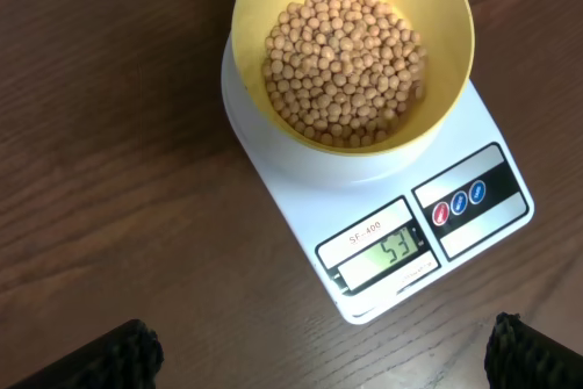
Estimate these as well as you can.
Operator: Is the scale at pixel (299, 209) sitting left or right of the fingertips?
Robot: left
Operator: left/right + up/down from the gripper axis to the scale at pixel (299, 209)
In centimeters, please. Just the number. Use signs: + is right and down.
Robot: (-1.7, 3.2)
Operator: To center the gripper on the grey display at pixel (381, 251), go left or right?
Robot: right
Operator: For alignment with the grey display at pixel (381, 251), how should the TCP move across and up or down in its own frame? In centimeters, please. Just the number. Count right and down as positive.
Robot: (3.6, 5.9)
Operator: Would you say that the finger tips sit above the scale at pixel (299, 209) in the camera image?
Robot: no
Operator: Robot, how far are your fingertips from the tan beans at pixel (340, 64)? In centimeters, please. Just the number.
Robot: 16.8
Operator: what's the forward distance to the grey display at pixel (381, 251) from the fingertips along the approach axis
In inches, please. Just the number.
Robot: 5.4
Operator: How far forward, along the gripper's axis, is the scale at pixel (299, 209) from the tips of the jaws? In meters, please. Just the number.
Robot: 0.143
